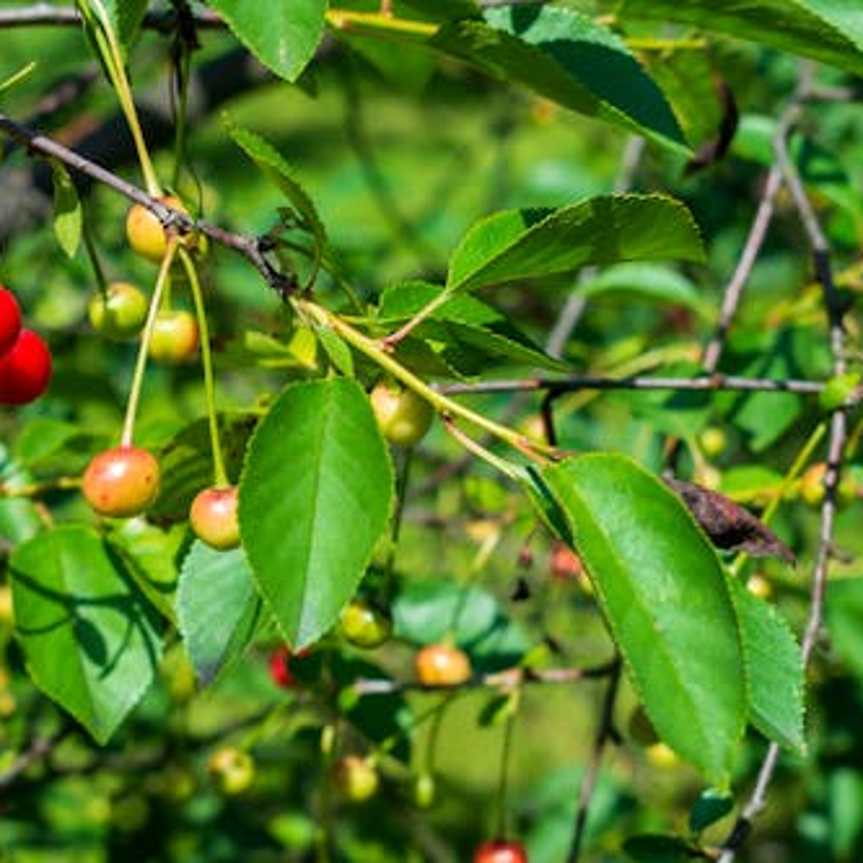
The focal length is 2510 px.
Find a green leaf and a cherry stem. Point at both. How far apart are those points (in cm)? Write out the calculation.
Green leaf: pixel (659, 602), depth ~ 42.0 cm
Cherry stem: pixel (206, 369), depth ~ 45.4 cm
Offset across the image ~ 8.6 cm
Depth offset = 45.4 - 42.0 = 3.4 cm
Straight-line distance = sqrt(offset across the image**2 + depth offset**2) = sqrt(8.6**2 + 3.4**2) = 9.2 cm
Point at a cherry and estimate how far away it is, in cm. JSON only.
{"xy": [14, 371], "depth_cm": 48.9}
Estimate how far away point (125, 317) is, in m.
0.52
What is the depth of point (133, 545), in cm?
55.7
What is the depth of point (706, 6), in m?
0.51
